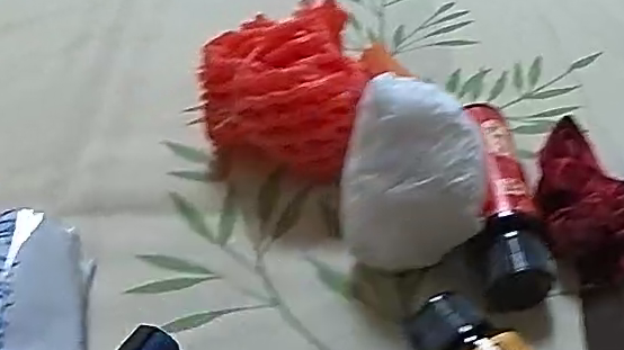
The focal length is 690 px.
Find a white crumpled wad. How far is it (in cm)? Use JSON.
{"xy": [409, 184], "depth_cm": 17.9}
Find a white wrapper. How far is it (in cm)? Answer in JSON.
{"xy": [30, 308], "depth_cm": 17.4}
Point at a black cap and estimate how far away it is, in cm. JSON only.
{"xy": [518, 267], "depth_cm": 18.7}
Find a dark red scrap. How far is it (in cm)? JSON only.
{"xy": [588, 205], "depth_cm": 20.3}
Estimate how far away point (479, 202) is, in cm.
18.4
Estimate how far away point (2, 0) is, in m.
0.388
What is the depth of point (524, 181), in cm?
20.8
